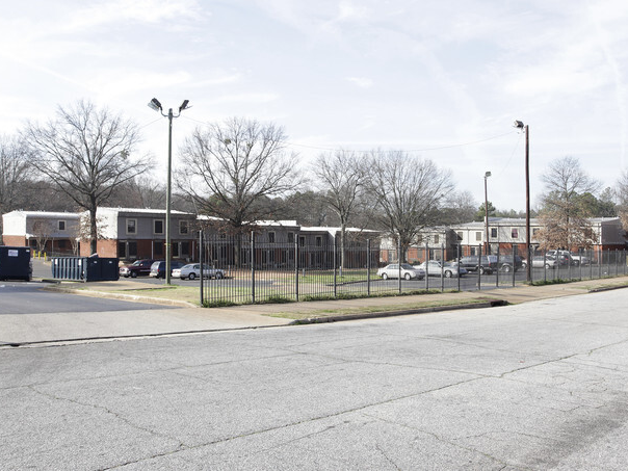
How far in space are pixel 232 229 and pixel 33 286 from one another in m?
26.3

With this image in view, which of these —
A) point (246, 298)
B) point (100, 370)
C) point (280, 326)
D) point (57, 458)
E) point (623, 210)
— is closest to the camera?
point (57, 458)

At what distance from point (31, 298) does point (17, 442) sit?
1774 cm

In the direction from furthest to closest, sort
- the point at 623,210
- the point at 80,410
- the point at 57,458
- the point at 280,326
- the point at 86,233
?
the point at 623,210, the point at 86,233, the point at 280,326, the point at 80,410, the point at 57,458

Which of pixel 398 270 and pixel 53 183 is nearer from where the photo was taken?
pixel 398 270

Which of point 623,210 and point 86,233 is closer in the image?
point 86,233

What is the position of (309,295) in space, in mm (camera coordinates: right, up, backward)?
(-177, -2290, -21756)

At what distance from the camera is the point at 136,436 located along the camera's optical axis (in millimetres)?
5646

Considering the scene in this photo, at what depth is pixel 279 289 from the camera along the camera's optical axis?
21.2 m

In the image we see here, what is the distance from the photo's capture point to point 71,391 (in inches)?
295

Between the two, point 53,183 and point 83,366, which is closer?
point 83,366

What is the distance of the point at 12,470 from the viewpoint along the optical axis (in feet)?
15.6

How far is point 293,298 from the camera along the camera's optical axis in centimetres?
2133

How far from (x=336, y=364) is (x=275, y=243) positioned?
38.2 feet

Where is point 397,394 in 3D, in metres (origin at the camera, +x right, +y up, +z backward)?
(1.08, -2.06, -7.39)

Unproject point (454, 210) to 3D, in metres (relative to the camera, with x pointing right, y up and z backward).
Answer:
(14.30, 2.53, -57.93)

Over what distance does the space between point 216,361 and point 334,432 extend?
434 cm

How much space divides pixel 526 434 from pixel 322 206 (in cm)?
6104

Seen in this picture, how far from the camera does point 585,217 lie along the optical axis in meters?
70.5

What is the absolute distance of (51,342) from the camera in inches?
468

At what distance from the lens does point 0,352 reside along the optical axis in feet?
34.9

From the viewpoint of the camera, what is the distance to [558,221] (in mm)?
68030

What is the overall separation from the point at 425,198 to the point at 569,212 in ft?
71.4
